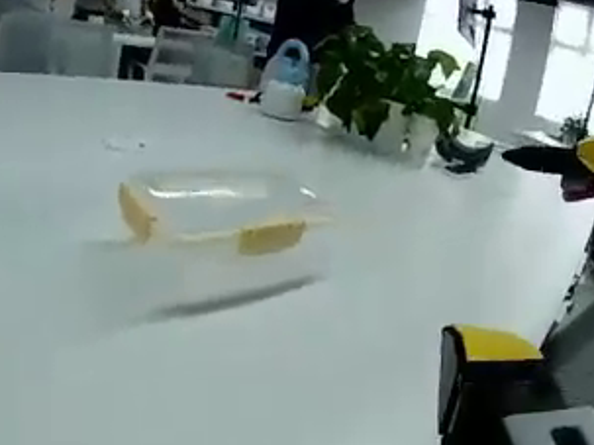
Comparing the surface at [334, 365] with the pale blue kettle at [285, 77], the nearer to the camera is the surface at [334, 365].
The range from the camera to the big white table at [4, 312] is 223 mm.
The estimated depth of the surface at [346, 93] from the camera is 955 mm.
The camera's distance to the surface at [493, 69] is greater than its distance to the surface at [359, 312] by 4467 mm.
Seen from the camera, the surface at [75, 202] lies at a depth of 387 mm.
